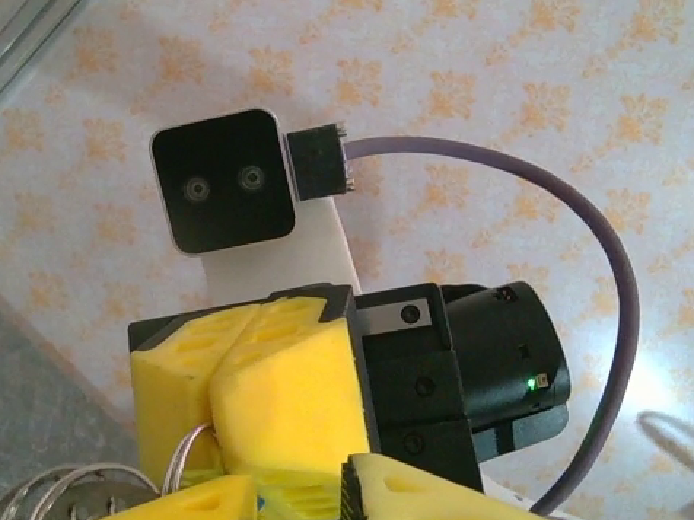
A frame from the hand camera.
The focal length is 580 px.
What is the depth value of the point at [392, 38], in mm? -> 586 mm
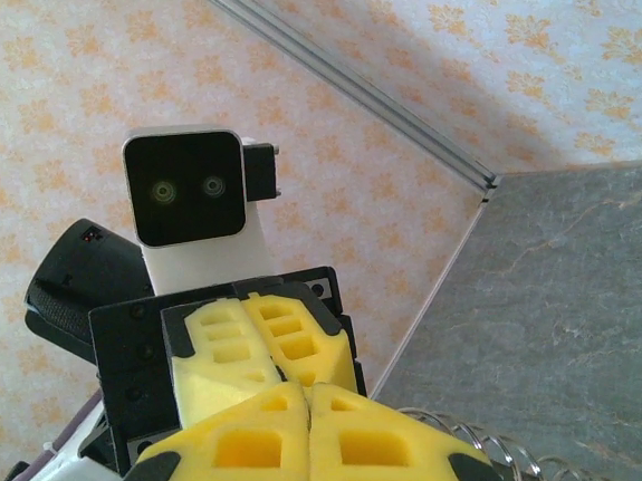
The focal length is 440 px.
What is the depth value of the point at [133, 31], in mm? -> 697 mm
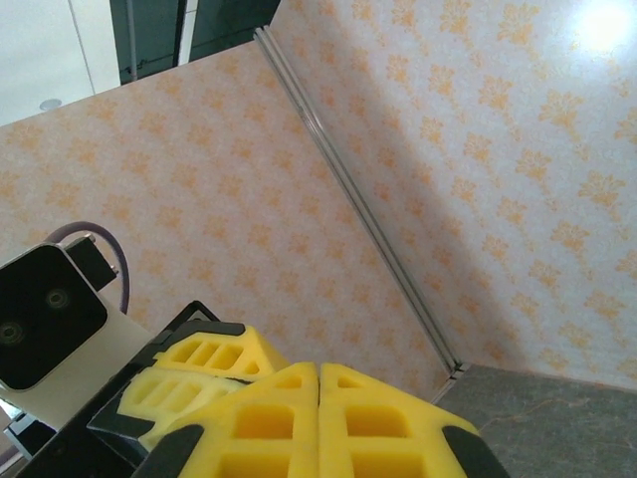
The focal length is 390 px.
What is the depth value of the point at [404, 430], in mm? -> 68 mm
